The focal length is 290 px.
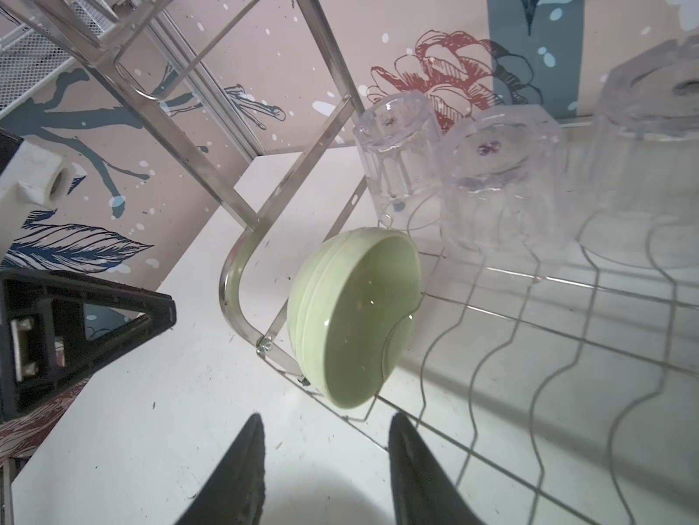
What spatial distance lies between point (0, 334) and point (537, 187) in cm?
27.1

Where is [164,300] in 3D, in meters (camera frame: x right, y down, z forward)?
(-0.116, 0.022, 0.176)

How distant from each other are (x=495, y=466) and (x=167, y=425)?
0.37 m

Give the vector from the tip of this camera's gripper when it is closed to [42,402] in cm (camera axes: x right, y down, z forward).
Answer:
(-14.0, 1.4, 3.7)

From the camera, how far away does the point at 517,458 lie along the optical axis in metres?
0.21

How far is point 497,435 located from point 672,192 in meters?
0.17

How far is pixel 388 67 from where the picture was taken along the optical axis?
1.429 ft

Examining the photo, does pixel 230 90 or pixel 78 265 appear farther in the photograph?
pixel 230 90

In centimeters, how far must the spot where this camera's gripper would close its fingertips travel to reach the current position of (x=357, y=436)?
19.2

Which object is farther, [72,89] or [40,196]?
[72,89]

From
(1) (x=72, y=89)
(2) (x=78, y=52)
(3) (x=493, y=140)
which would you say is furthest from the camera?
(1) (x=72, y=89)

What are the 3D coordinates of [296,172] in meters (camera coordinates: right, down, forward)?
(-0.046, -0.072, 0.247)

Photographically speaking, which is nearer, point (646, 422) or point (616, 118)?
point (616, 118)

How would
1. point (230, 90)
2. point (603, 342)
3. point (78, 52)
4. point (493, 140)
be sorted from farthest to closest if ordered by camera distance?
point (230, 90) → point (603, 342) → point (493, 140) → point (78, 52)

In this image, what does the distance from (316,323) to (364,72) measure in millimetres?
432

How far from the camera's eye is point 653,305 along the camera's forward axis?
0.741 ft

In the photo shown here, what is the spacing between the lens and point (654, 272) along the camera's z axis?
23.6 centimetres

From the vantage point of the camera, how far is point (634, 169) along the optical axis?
0.16 metres

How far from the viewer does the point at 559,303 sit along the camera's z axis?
0.25m

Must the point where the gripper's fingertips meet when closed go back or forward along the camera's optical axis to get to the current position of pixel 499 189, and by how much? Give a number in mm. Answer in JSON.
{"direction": "forward", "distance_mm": 72}

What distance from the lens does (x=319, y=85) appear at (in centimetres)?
51.3

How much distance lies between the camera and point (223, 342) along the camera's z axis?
15.63 inches

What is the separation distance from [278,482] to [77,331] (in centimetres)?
21.0

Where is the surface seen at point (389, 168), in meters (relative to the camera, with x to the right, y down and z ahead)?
(0.032, -0.075, 0.253)

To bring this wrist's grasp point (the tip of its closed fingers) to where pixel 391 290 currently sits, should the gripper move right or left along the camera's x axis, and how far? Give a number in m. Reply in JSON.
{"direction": "right", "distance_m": 0.040}

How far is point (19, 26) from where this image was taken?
368mm
